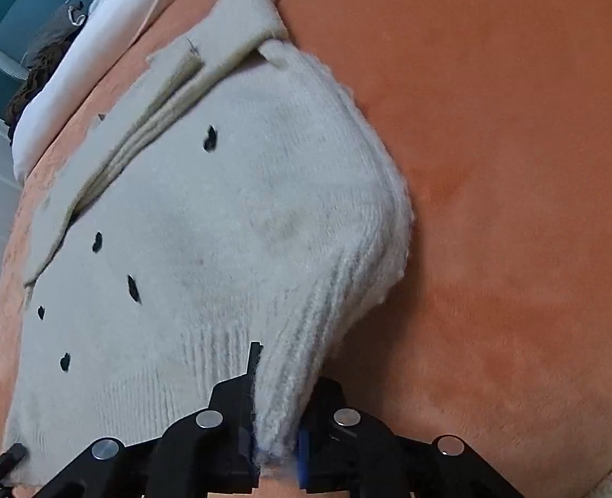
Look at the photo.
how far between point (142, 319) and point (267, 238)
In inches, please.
approx. 4.5 inches
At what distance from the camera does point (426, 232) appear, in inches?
approx. 5.8 inches
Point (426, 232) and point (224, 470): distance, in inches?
approx. 4.9 inches
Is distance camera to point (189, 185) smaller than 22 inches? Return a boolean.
true
